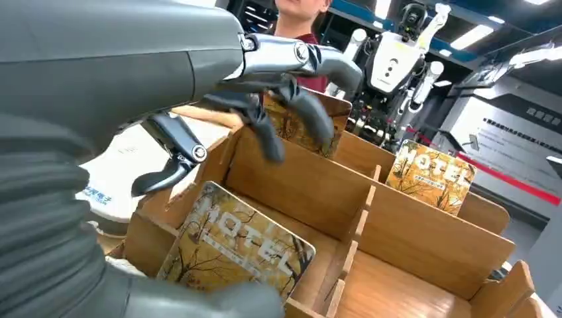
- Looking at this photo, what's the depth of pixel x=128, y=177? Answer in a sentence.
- Pixel x=128, y=177 has a depth from the camera of 24.6 cm.
